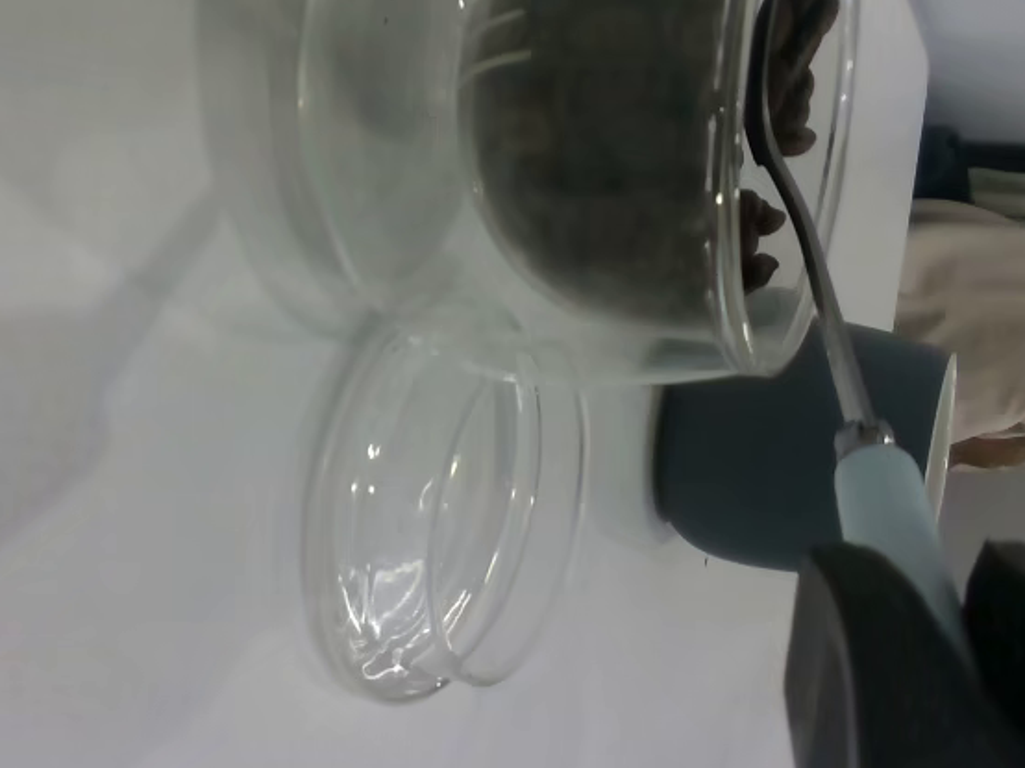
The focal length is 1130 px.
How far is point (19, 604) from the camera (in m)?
0.164
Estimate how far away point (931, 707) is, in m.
0.091
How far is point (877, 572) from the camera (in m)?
0.114
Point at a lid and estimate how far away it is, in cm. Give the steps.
Location: (444, 495)
Opposite edges: (382, 696), (484, 378)
Span in pixels = sqrt((484 - 382)^2 + (696 - 378)^2) = 334 px
Real span: about 7.9 cm
Depth = focal length * real span / span in pixels = 1130 * 7.9 / 334 = 26.7 cm
